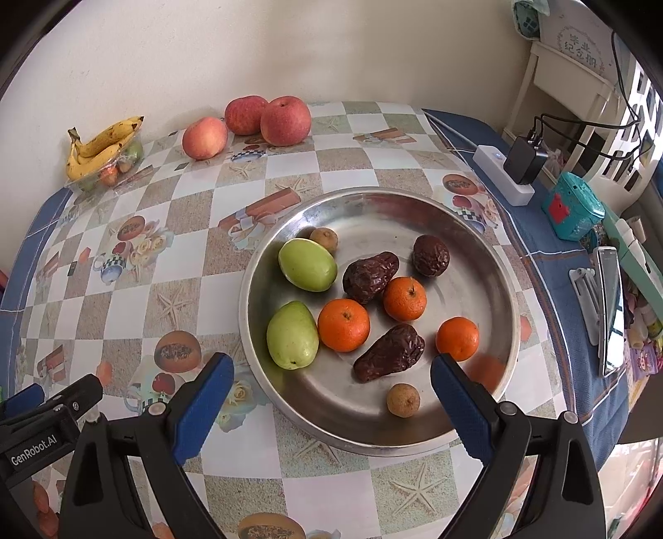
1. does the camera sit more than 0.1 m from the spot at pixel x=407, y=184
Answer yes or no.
Yes.
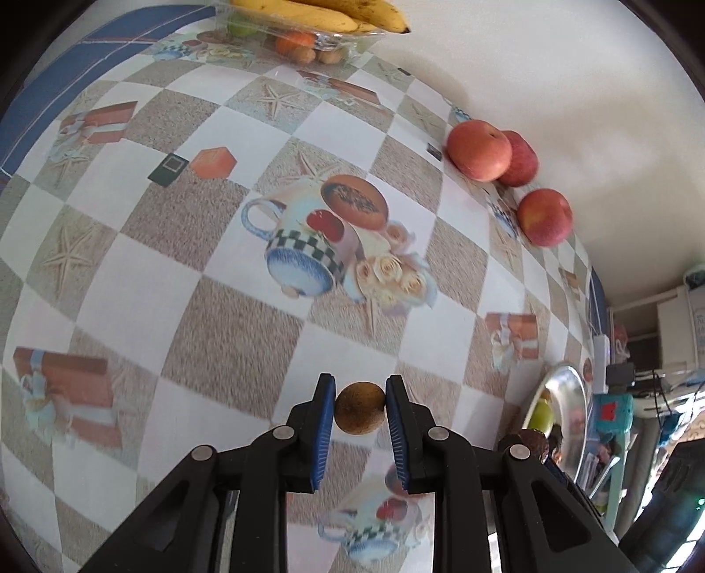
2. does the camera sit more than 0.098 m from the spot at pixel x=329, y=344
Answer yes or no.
Yes.
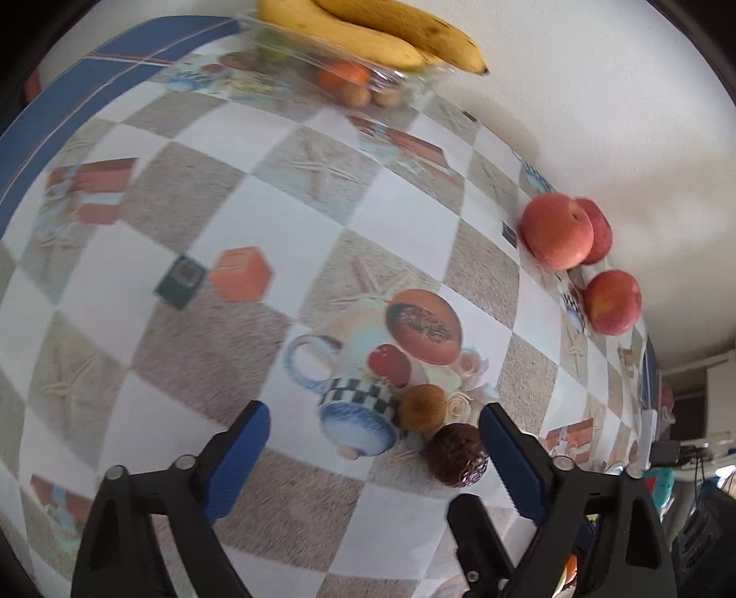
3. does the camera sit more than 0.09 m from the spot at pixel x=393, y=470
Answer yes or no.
Yes.
